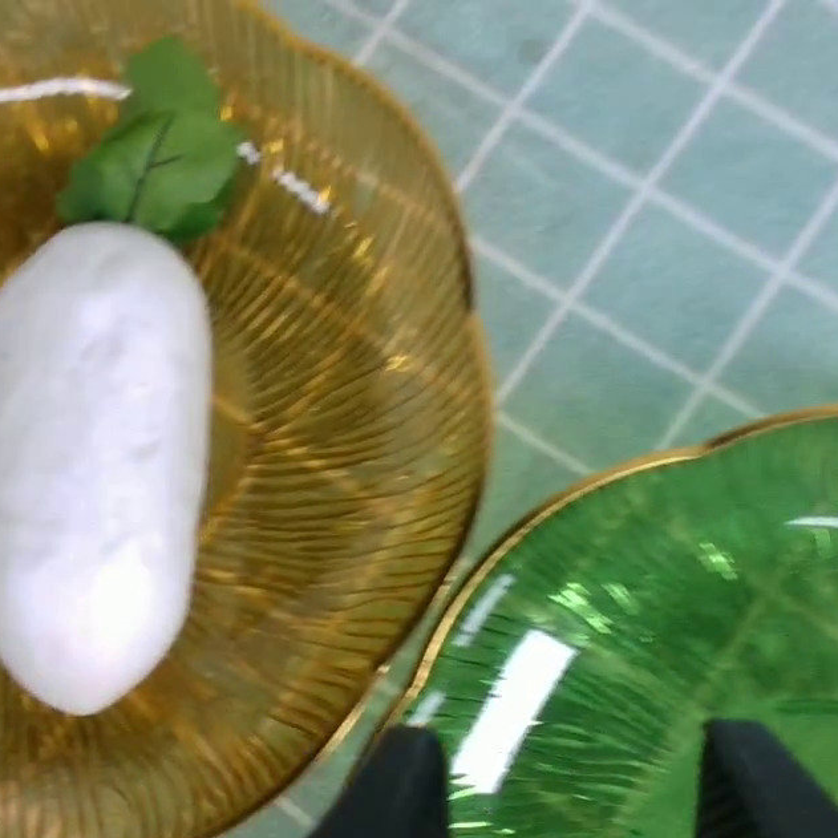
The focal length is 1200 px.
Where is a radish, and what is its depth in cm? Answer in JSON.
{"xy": [92, 400], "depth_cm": 28.7}
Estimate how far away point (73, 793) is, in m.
0.312
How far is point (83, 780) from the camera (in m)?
0.315
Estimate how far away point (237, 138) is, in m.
0.324
